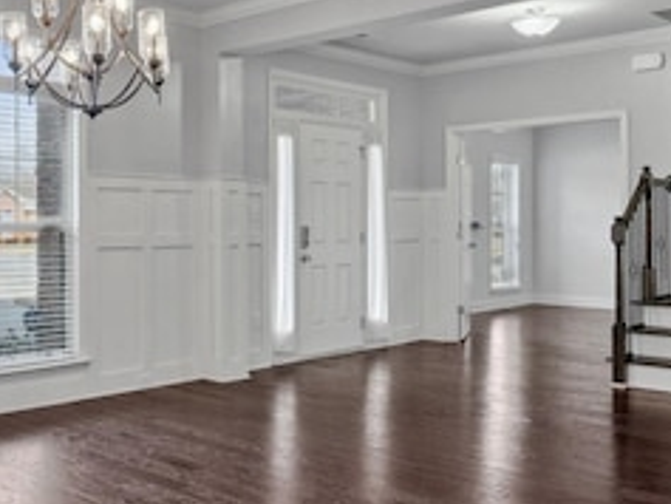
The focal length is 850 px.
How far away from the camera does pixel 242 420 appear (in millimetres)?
5177

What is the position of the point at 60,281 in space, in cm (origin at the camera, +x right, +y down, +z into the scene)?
(-184, 20, 547)

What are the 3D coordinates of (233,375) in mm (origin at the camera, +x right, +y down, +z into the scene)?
(-795, 918, 6395)

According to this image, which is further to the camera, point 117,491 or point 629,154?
point 629,154

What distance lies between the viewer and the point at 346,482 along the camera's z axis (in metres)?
4.03

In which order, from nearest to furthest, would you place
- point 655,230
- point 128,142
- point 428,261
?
1. point 128,142
2. point 655,230
3. point 428,261

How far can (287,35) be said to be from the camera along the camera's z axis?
5.92m

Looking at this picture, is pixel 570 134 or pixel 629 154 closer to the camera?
pixel 629 154

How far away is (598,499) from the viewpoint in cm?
400

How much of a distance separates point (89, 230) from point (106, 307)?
1.82 ft

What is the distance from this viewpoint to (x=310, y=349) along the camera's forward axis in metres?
7.64

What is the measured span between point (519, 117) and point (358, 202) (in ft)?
5.53

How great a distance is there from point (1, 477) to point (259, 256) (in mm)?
3340

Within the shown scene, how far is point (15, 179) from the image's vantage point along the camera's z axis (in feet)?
16.9

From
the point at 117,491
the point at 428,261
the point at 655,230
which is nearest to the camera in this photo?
the point at 117,491

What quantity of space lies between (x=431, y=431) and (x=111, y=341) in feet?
7.18

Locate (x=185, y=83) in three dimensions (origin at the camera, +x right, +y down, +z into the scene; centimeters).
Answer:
(-114, -126, 624)

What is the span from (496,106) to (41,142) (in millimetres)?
4824

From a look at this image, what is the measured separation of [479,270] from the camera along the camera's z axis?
38.8 ft

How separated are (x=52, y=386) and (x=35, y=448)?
1090 millimetres

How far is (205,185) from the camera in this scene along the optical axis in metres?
6.34

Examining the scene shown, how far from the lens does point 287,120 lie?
24.5 feet

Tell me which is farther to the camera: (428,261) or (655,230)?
(428,261)
